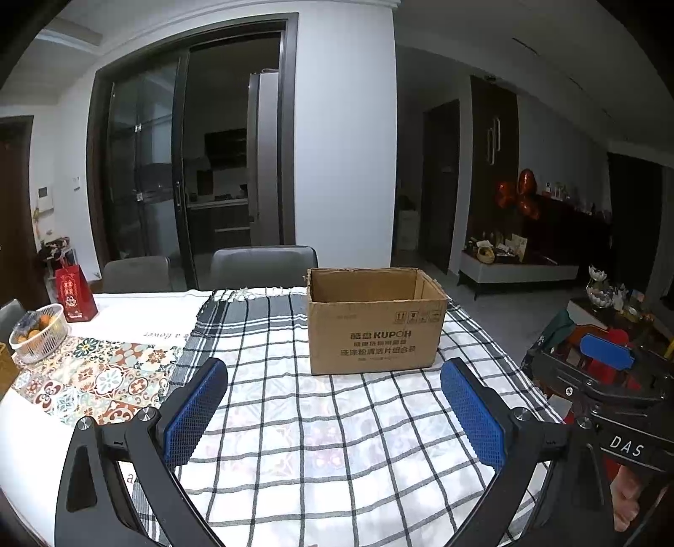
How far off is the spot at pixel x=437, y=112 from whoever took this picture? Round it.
Its depth is about 2.6 m.
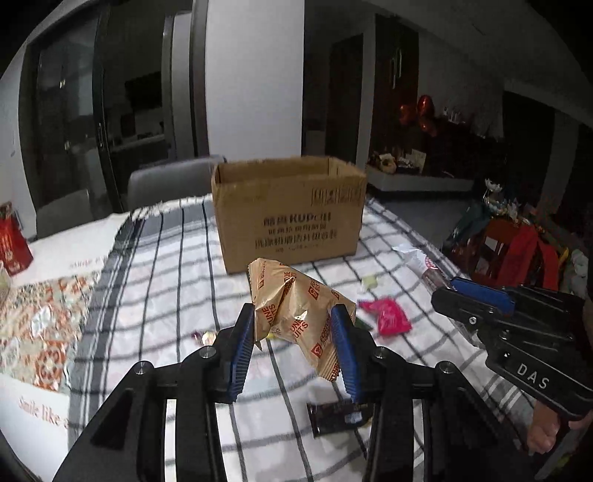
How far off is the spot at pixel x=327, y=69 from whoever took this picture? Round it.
Its depth is about 2.6 m.
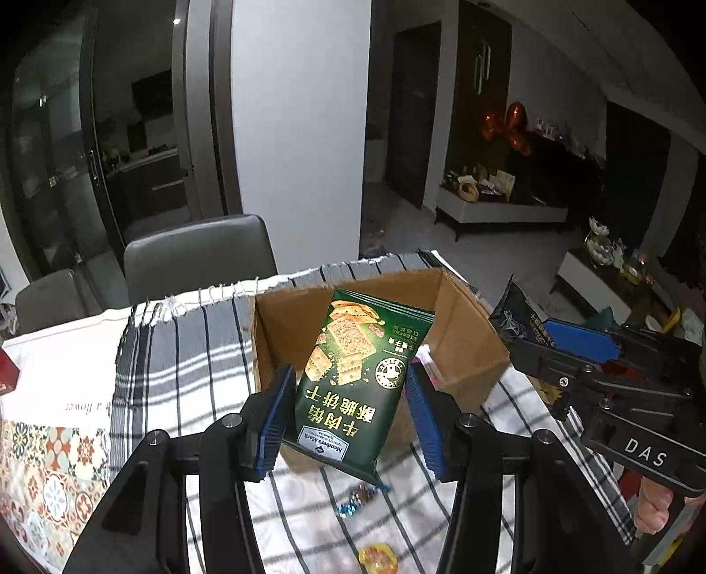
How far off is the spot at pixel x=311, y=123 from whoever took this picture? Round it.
Its depth is about 1.0 m.
